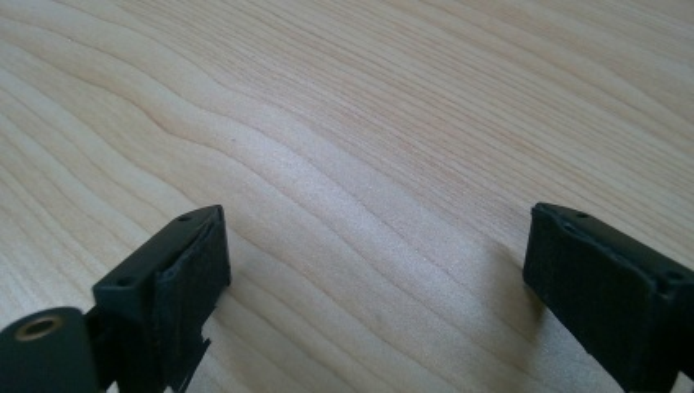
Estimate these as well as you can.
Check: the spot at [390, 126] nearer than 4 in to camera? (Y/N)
N
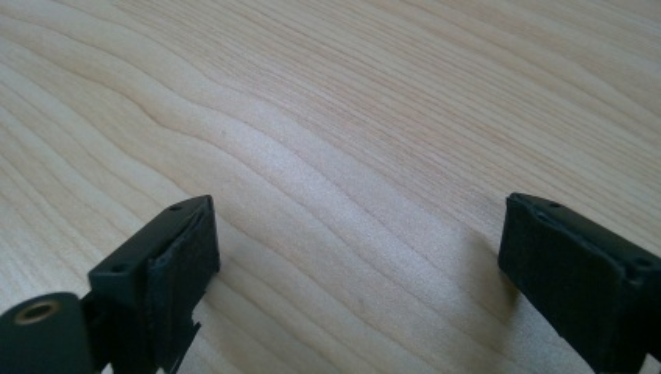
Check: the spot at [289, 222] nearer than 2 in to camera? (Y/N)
N
